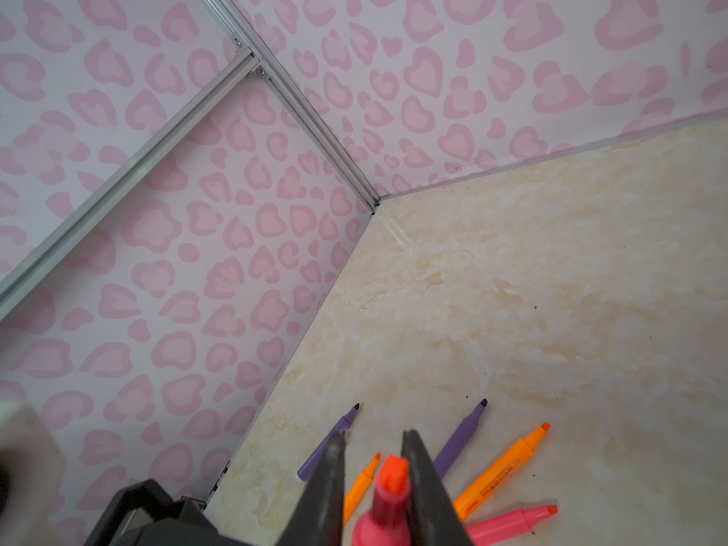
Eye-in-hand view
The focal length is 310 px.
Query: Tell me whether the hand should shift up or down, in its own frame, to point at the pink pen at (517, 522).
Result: Down.
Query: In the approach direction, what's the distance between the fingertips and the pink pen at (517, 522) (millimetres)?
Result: ~73 mm.
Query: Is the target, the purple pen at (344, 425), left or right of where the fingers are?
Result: Left.
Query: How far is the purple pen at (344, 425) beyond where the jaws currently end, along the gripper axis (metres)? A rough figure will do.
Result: ~0.23 m.
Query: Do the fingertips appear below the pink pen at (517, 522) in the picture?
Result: No.
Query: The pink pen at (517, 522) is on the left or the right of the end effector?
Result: Right.
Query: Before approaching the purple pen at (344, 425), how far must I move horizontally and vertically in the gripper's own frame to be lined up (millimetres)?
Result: Left 33 mm; down 274 mm.
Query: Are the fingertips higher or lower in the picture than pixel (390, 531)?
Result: Higher.
